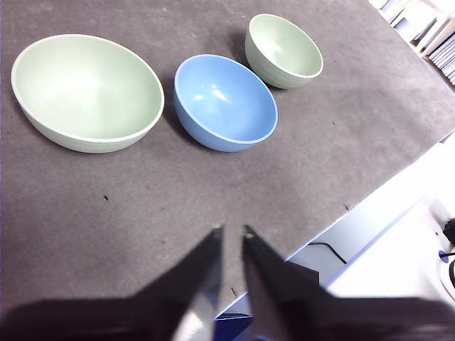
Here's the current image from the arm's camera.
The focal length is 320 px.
Input: Operator question: is the blue bowl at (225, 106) to the gripper's left in this view? True or false?
Output: True.
Input: What's the forward offset of the blue bowl from the fingertips along the tool axis?
Output: About 34.2 centimetres.
